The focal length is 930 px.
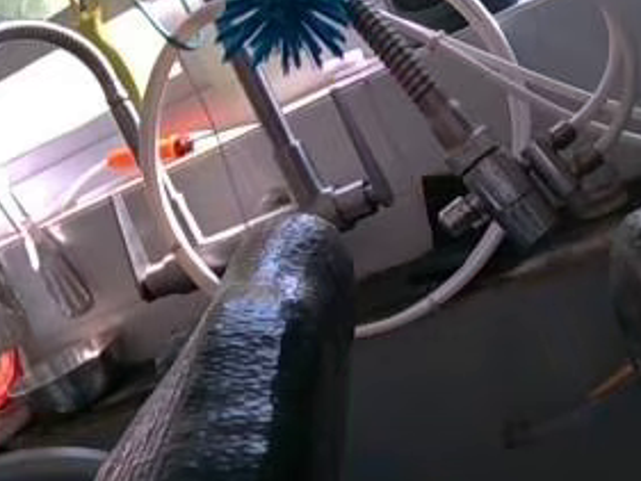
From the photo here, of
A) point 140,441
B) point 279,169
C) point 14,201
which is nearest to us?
point 140,441

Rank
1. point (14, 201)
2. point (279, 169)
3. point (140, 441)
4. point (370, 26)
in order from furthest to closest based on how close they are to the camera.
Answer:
point (14, 201)
point (279, 169)
point (370, 26)
point (140, 441)

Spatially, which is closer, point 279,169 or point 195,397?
point 195,397

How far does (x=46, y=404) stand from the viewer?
69.8 centimetres

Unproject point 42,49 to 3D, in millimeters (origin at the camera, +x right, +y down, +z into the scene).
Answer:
(-210, -145, 687)

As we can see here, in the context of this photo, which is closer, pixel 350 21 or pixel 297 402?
pixel 297 402

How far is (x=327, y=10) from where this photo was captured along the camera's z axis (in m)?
0.384

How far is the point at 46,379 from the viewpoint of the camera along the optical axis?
70.0 centimetres

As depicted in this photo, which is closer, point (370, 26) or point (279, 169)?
point (370, 26)

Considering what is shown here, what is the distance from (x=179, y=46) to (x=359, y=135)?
13.0 centimetres

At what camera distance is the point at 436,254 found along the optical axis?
57.0cm

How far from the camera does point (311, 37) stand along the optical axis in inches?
15.35

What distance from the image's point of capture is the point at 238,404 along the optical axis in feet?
0.214

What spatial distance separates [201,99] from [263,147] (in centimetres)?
6.8

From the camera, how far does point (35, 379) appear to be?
2.351ft

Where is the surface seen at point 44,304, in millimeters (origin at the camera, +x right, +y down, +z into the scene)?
(-215, 49, 723)

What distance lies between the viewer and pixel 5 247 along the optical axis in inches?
28.24

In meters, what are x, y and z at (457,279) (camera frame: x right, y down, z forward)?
(0.080, 0.023, 0.531)

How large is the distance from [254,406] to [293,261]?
2.2 centimetres

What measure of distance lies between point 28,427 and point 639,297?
2.251ft

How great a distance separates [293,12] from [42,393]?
419mm

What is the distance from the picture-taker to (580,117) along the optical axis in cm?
38.8

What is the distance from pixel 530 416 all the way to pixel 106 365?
31.3 centimetres
